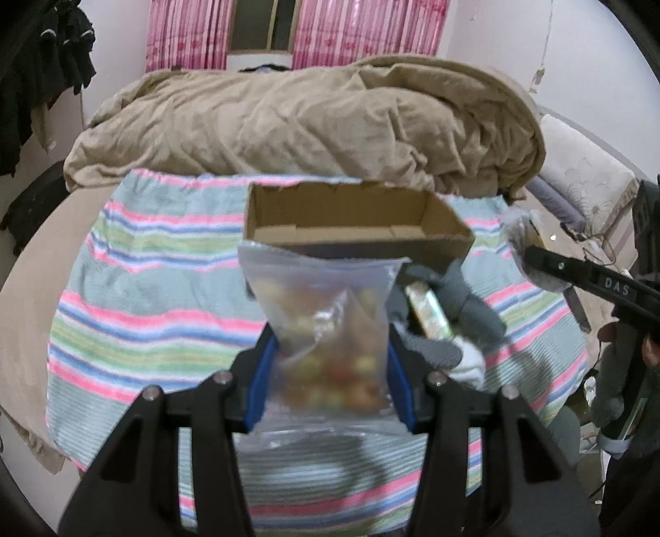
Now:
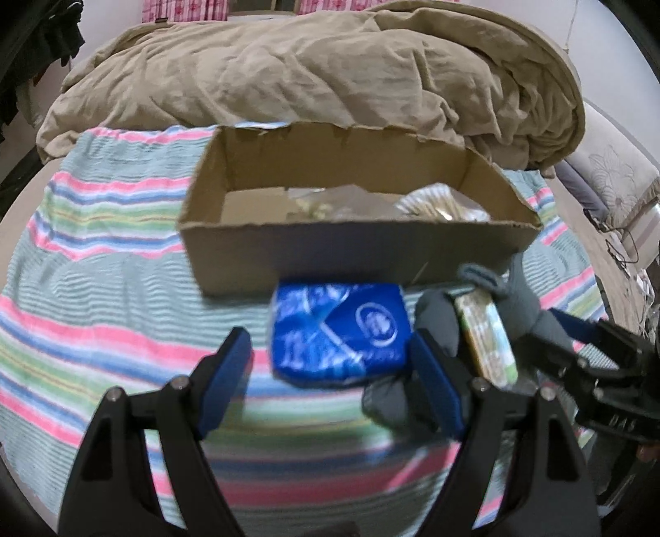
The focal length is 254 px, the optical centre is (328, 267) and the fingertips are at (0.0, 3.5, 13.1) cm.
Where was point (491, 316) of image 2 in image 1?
[429, 297]
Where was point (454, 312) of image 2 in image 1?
[404, 295]
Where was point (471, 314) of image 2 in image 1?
[415, 296]
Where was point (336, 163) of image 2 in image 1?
[329, 207]
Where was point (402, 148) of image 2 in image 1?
[375, 194]
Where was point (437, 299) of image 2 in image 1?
[394, 289]
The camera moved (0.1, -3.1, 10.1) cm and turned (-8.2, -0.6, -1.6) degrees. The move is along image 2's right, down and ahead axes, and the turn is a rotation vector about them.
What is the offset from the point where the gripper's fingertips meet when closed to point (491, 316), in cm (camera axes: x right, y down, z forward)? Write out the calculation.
Match in image 1: (429, 297)
Lens distortion: too large to triangulate
Estimated depth: about 12.3 cm
Right of the camera: about 9.5 cm
Down from the camera: about 2.8 cm
From the fingertips = (right, down, depth) - fingertips = (9.5, 2.8, 12.3) - (0.0, 3.5, 13.1) = (9.5, -0.7, -0.8) cm
Would the fingertips close on that exact spot? no
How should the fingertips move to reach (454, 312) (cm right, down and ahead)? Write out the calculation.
Match in image 1: (404, 295)
Lens distortion: large, but it mostly cancels out here
With the camera's turn undone = (404, 295) rotated by (8.2, 0.6, 1.6) degrees = (406, 261)
Shift in y = 261 - 312 = -51 px
Pixels from centre = 261 - 267 = -6 px
Depth = (focal length * move down - pixels from centre * move ahead) / shift = (254 * (-3.1) - (-6) * 10.1) / (-51) = (-787.4 - (-60.6)) / (-51) = -726.8 / (-51) = 14.3 cm
Right of the camera: about 7.9 cm
Down from the camera: about 2.8 cm
From the fingertips = (right, down, depth) - fingertips = (7.9, 2.8, 14.3) - (0.0, 3.5, 13.1) = (7.9, -0.7, 1.2) cm
Would the fingertips close on that exact spot? no
